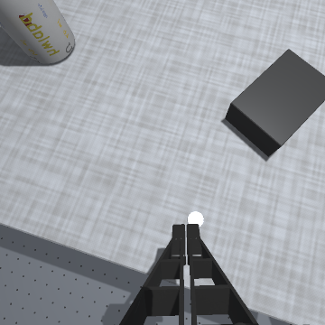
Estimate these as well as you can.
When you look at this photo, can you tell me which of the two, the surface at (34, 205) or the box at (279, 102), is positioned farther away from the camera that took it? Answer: surface at (34, 205)
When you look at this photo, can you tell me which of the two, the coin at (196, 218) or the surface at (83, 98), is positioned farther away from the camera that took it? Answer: surface at (83, 98)
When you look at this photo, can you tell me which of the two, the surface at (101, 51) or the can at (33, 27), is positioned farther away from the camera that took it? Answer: surface at (101, 51)
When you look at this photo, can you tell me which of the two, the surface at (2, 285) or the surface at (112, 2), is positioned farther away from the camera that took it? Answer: surface at (2, 285)
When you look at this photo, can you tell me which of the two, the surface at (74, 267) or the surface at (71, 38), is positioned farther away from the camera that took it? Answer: surface at (74, 267)
